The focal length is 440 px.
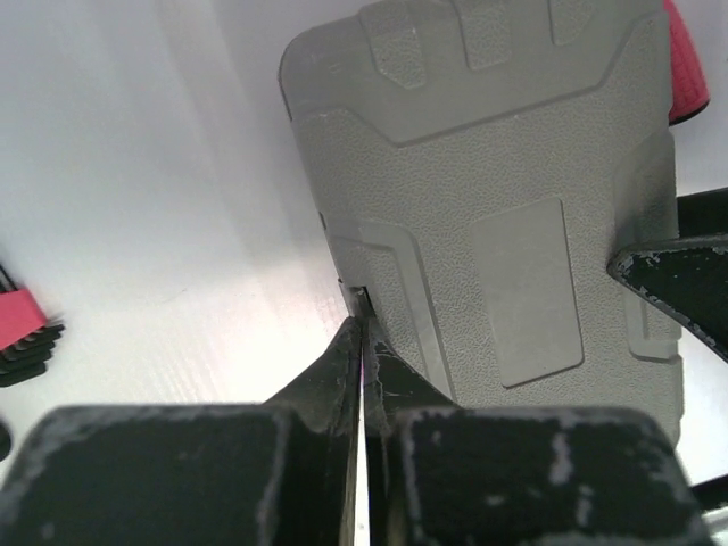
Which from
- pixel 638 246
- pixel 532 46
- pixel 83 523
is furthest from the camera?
pixel 638 246

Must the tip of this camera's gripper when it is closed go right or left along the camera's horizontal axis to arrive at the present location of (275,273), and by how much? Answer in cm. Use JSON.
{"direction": "left", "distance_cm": 3.6}

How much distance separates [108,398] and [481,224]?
0.17 meters

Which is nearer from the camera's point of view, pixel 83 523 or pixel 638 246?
pixel 83 523

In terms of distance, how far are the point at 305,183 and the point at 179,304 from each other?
2.87 inches

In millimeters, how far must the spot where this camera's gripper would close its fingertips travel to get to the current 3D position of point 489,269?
47

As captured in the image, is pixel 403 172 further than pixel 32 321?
No

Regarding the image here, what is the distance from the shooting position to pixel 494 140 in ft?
0.43

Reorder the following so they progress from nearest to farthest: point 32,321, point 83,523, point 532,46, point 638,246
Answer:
point 83,523 → point 532,46 → point 638,246 → point 32,321

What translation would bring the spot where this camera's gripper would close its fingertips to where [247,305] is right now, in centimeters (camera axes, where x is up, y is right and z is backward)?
(0.5, -4.9, -3.8)

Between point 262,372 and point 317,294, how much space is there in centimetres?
4.5

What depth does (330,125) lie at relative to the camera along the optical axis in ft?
0.41

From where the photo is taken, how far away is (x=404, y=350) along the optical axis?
5.85 inches

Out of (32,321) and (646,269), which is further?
(32,321)

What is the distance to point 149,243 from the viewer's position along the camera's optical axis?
0.572ft

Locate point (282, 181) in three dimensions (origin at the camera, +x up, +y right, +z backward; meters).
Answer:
(0.036, -0.033, -0.174)

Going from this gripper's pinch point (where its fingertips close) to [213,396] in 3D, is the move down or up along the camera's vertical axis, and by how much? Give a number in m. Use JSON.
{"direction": "down", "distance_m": 0.037}

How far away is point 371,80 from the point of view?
123 mm

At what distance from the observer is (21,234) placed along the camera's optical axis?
16.7 centimetres

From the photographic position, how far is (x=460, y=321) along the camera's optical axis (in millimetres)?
148

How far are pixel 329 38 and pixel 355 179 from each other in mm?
39

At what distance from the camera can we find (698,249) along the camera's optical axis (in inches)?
5.07

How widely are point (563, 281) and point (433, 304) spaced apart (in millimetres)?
45

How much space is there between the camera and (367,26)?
12.0cm

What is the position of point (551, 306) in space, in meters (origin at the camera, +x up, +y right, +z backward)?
(-0.011, 0.063, -0.151)

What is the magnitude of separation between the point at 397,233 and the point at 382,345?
3.7 centimetres

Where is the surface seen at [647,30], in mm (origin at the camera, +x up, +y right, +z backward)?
(71, 82, -128)
